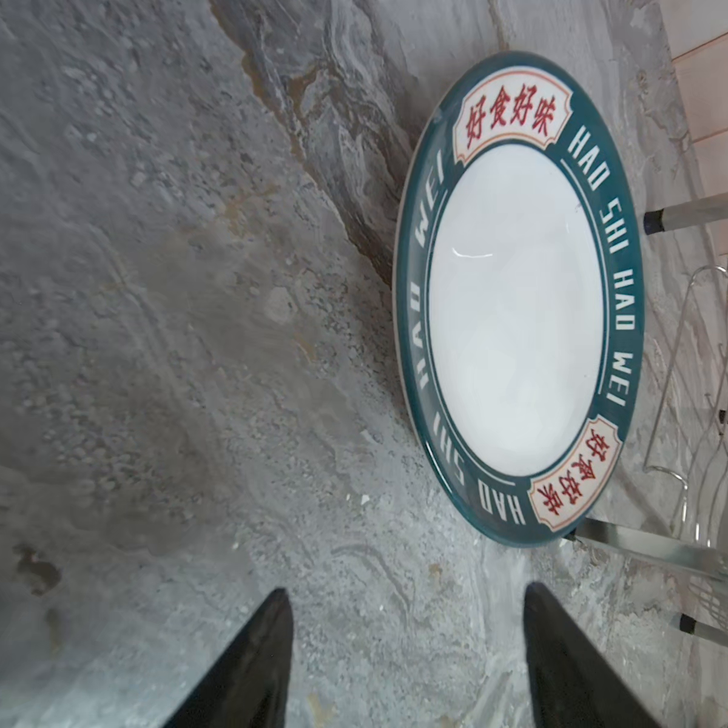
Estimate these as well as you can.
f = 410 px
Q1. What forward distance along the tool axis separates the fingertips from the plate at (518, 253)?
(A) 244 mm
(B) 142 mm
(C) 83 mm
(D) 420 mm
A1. B

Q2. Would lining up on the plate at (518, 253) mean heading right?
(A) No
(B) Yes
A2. B

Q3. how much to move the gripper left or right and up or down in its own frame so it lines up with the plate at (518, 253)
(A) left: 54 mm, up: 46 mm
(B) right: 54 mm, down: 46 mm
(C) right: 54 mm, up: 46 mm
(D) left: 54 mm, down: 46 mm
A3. C

